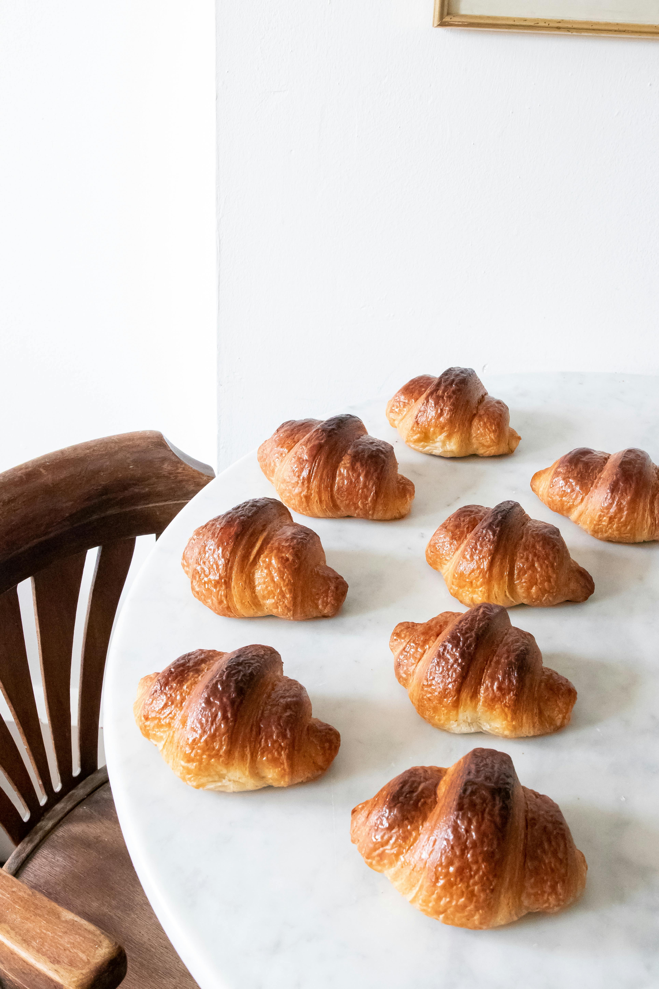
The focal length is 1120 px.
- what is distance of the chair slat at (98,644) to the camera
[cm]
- I'd say 108.6 cm.
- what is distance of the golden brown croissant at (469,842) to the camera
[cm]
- I'd say 60.7 cm.
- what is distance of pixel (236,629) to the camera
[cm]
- I'd say 79.9 cm.
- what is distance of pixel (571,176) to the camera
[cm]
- I'd say 118.4 cm.
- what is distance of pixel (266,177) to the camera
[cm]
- I'd say 121.3 cm.
